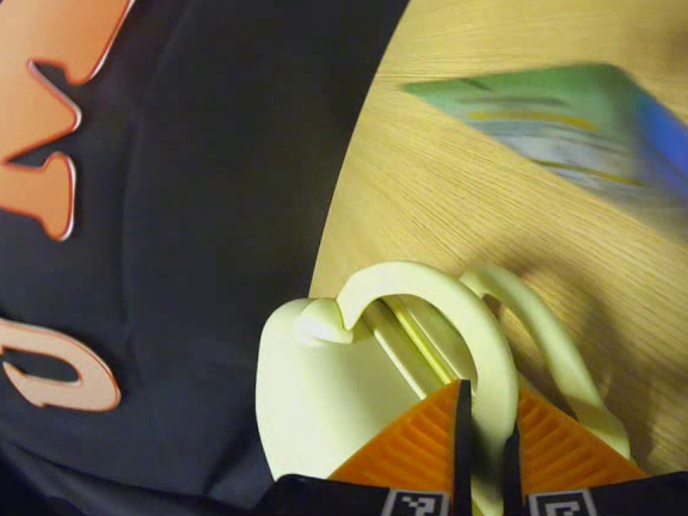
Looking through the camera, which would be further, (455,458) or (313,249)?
(313,249)

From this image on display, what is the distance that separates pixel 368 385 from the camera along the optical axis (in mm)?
195

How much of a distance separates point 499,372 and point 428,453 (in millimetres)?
43

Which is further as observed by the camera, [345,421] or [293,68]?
[293,68]

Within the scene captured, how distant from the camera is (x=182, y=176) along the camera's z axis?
1.742 feet

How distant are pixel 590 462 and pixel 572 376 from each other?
0.055 m

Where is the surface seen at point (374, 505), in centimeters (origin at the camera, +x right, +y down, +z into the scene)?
(0.0, 6.9, 7.7)

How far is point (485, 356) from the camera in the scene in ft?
0.419

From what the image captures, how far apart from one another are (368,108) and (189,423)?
87.0 cm

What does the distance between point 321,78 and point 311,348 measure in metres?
0.413

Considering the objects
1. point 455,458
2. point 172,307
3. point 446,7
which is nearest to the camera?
point 455,458

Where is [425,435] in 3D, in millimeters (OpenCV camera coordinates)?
(22, 66, 112)

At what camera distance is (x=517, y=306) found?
0.489 ft

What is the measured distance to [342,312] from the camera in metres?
0.221

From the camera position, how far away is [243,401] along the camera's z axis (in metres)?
0.839

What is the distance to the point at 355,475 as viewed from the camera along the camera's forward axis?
3.79 inches

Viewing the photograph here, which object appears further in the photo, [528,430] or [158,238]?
[158,238]

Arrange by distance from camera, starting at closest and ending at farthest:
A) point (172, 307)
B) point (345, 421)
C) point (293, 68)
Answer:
point (345, 421), point (293, 68), point (172, 307)

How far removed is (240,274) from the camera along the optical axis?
68.4cm

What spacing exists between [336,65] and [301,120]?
0.328 feet

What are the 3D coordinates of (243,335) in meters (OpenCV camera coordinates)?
(-0.213, 0.174, 0.750)

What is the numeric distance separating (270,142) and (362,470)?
0.512m

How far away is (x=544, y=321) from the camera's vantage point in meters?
0.140
